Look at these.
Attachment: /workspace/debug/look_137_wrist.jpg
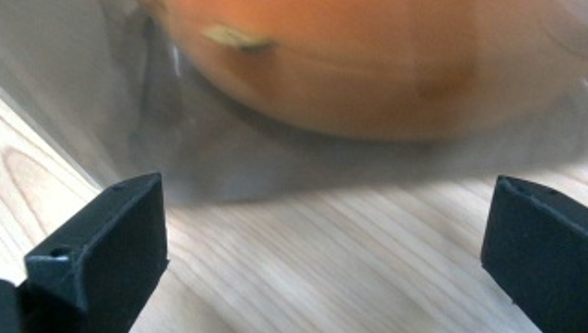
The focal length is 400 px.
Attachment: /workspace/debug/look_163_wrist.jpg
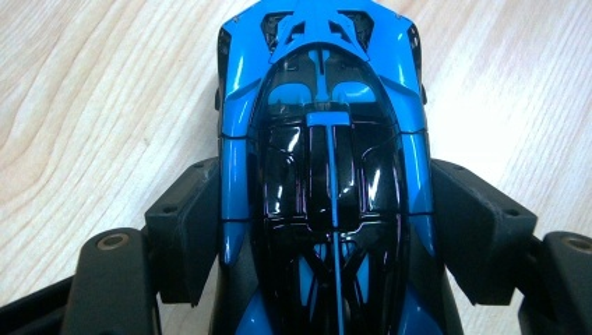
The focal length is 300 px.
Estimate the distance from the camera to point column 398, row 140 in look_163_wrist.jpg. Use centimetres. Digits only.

8.6

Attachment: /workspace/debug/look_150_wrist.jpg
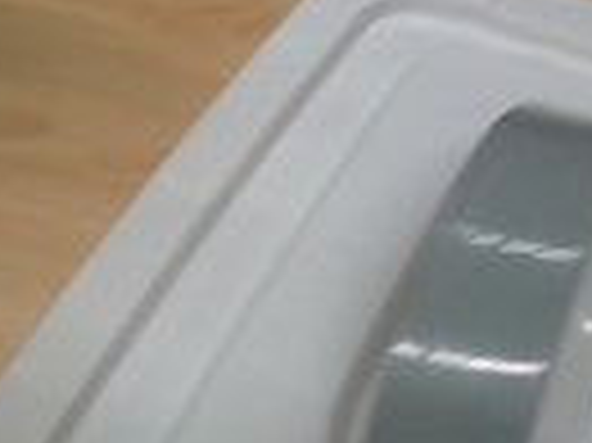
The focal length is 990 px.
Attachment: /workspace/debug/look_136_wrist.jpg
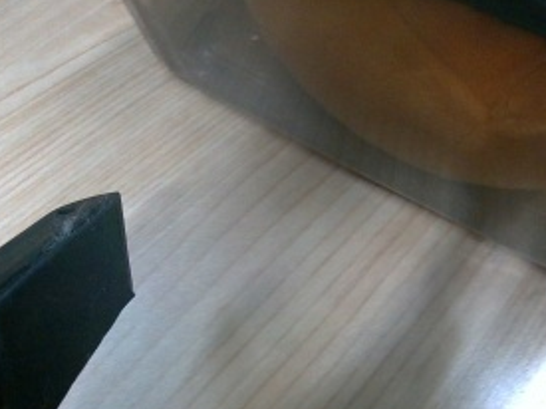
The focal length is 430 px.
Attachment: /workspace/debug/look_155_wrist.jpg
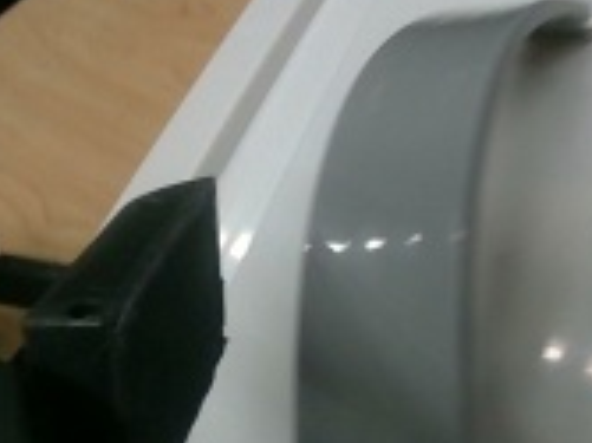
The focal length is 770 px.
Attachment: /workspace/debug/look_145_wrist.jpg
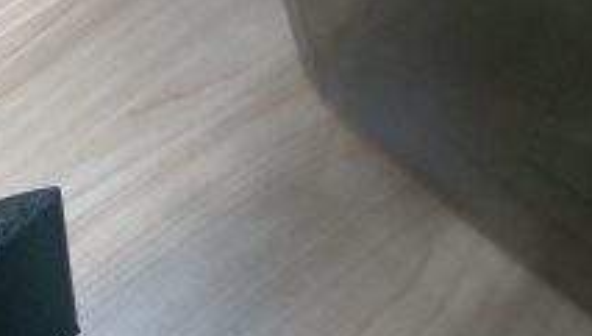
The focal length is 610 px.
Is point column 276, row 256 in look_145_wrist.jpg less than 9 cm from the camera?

no

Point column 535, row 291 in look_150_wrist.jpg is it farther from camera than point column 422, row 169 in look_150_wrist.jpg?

no

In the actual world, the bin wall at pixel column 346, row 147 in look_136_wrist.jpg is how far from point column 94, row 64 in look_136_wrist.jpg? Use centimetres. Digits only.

10.3

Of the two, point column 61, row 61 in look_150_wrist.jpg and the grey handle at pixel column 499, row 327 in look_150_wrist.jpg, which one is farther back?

point column 61, row 61 in look_150_wrist.jpg

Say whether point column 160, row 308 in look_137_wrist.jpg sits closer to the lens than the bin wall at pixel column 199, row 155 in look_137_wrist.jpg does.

yes

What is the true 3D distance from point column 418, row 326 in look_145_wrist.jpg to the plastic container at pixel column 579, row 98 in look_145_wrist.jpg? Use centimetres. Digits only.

7.6

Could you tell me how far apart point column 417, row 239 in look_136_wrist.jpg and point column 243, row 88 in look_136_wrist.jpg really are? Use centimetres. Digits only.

7.6

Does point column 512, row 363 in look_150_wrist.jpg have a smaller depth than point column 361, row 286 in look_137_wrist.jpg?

no

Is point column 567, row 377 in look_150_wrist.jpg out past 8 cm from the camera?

yes

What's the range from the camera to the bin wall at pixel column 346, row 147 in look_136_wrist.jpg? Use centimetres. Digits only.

13.8

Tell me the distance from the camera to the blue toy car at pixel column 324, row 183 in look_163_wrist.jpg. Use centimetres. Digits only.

7.9

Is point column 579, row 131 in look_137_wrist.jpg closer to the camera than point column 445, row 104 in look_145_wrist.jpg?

no

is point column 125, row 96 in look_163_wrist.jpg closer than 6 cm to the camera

no

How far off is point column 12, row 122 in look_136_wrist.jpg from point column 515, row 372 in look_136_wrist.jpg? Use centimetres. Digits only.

18.4

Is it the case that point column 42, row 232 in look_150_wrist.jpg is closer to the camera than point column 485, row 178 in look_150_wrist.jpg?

no

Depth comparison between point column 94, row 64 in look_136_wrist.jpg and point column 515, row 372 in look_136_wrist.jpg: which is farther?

point column 94, row 64 in look_136_wrist.jpg

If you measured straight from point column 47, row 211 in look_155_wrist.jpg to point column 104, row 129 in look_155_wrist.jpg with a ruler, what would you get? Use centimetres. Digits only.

5.6

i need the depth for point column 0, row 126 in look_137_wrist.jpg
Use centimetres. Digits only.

15.2

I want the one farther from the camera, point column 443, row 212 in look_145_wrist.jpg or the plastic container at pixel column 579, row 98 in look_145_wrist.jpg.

point column 443, row 212 in look_145_wrist.jpg

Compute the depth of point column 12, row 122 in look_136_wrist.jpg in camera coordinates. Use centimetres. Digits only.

16.0

